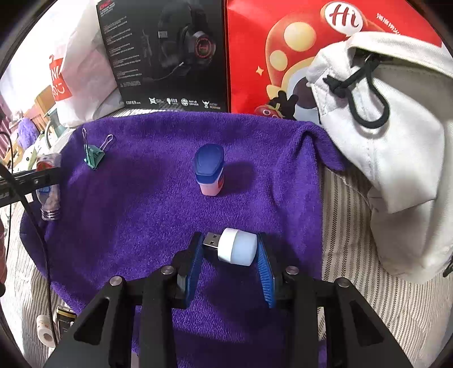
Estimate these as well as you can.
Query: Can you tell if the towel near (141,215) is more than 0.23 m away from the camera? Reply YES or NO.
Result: NO.
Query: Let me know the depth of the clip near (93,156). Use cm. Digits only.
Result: 16.6
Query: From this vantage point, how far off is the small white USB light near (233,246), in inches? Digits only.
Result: 4.1
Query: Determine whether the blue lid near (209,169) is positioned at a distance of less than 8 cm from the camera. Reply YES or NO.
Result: NO.
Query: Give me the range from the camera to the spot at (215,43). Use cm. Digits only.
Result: 13.5
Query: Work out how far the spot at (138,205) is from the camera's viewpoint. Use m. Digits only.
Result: 0.147
